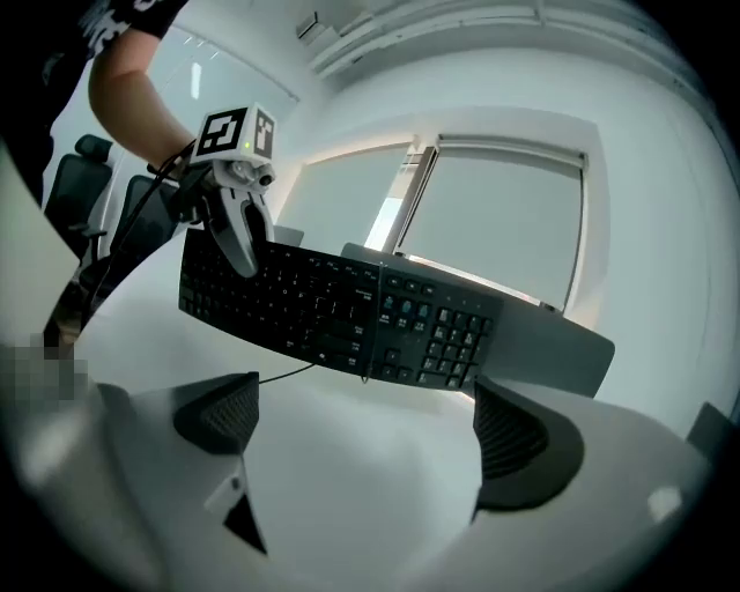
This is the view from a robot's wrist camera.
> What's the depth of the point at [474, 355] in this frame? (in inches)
7.9 in
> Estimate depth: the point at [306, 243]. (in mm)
1081 mm
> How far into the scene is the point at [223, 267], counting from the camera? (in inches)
7.1 in
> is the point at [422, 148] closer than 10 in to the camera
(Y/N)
N
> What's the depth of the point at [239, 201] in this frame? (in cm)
15.0 cm
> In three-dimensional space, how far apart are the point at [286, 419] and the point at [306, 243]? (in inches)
42.5 in
